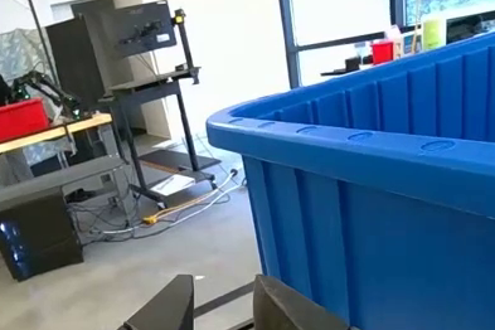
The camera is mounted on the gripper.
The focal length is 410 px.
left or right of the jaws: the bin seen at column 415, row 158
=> right
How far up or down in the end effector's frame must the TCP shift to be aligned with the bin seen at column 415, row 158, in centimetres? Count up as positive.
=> 3.4
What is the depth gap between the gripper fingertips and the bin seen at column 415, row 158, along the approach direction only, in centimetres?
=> 2.0
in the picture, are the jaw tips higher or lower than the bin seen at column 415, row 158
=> lower
